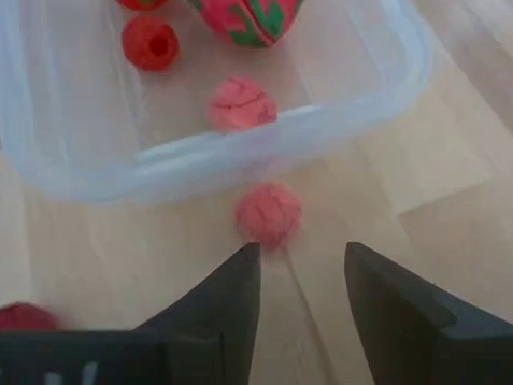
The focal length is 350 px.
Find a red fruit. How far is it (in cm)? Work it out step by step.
Pixel: (150, 39)
Endpoints: (123, 43), (177, 43)
Size in pixels = 177 - 123 = 54 px
Actual size ≈ 2.2 cm
Depth = focal length * actual size / size in pixels = 350 * 2.2 / 54 = 14.3 cm
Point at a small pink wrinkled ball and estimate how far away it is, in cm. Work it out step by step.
Pixel: (269, 207)
Endpoints: (244, 195), (293, 234)
Size in pixels = sqrt((293 - 244)^2 + (234 - 195)^2) = 63 px
Actual size ≈ 2.2 cm
Depth = focal length * actual size / size in pixels = 350 * 2.2 / 63 = 12.2 cm
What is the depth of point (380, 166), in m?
0.15
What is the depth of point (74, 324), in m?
0.12
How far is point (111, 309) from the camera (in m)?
0.12
